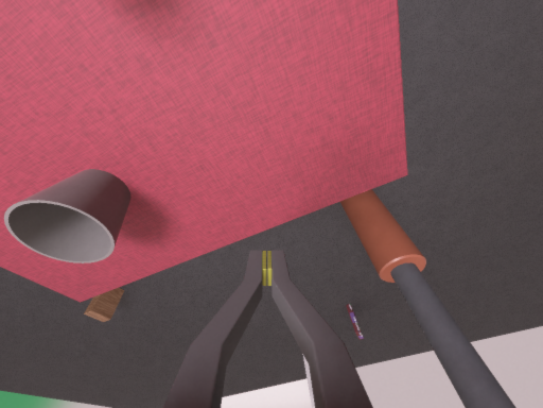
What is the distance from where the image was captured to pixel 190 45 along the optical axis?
7.75 inches

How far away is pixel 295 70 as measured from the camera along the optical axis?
0.216 metres

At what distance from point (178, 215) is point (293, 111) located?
0.703 feet

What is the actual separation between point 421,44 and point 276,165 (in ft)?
3.061

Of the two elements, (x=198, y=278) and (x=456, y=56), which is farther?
(x=198, y=278)

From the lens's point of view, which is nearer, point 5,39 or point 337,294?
point 5,39

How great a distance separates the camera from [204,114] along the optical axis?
23.4 centimetres

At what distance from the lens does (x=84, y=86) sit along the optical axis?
0.689 ft

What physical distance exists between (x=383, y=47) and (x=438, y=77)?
951 mm

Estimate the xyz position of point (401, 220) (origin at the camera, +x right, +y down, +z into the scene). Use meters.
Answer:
(0.833, 0.105, 1.393)

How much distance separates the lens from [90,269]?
1.239ft

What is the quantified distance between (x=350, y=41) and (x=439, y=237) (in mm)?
1777

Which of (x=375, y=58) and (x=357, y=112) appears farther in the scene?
(x=357, y=112)

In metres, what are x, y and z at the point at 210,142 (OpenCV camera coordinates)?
(-0.071, -0.071, 0.255)

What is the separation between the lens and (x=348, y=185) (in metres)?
0.310

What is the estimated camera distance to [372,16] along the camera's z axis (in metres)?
0.195

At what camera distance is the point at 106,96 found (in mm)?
216

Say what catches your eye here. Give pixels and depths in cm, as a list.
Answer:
- cup (69, 225): 26.3 cm
